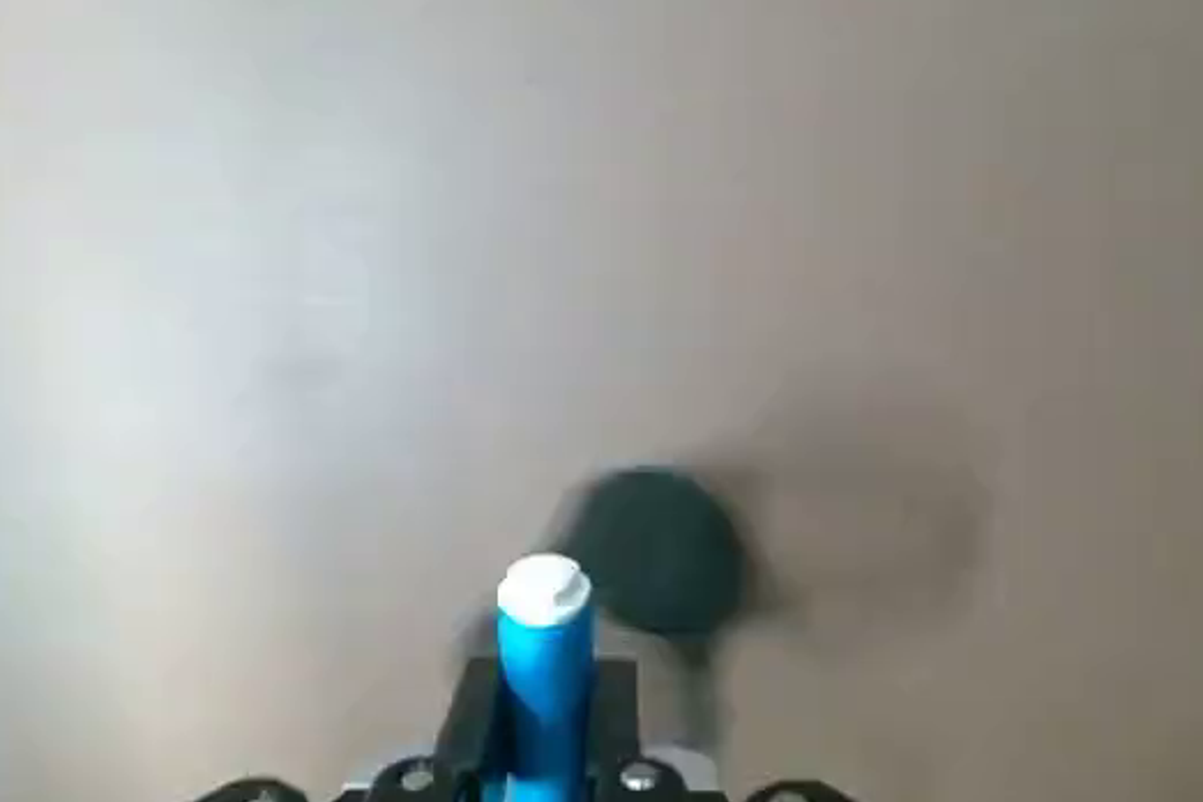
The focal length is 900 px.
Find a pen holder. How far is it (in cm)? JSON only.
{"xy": [651, 554], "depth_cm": 34.7}
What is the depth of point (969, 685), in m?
0.361
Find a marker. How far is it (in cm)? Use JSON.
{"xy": [547, 717], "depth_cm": 13.4}
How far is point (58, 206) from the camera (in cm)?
44.8
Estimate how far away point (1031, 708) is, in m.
0.355
